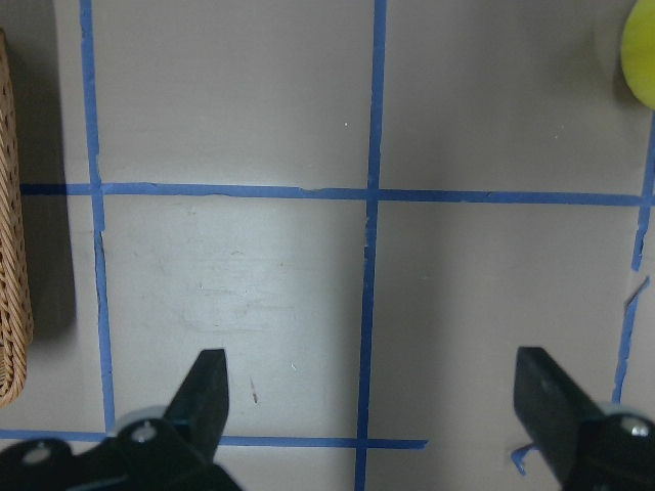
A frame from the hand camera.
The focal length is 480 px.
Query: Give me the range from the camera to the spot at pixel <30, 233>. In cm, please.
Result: 41.5 cm
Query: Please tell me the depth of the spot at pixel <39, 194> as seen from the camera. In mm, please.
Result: 409 mm
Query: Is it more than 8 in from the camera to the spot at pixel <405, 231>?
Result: yes
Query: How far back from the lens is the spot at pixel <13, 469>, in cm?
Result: 8.8 cm
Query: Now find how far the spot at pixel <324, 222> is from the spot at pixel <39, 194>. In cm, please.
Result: 24.6 cm
